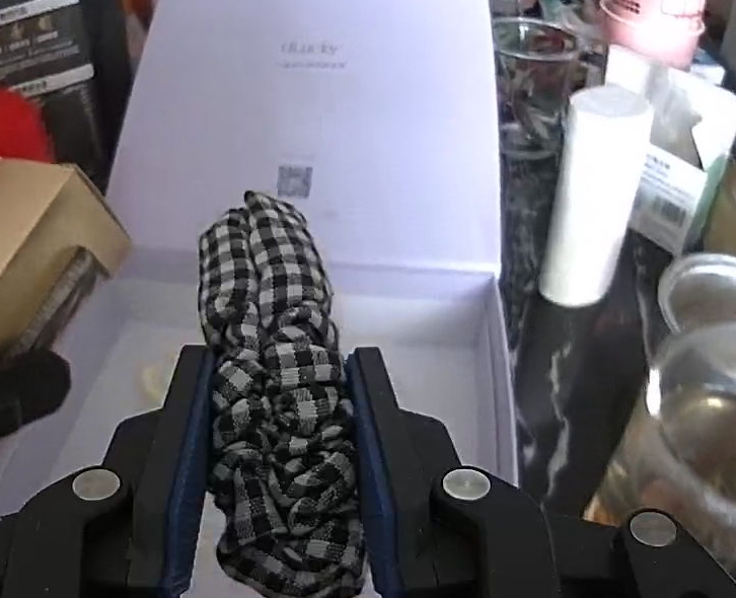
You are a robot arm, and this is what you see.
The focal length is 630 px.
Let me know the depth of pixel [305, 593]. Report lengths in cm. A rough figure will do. 10
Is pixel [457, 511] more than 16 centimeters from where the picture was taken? No.
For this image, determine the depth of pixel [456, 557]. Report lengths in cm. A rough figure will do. 8
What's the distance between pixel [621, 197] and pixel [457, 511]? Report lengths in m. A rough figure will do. 0.30
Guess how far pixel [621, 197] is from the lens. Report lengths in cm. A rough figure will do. 33
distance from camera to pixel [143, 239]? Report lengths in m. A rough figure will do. 0.33
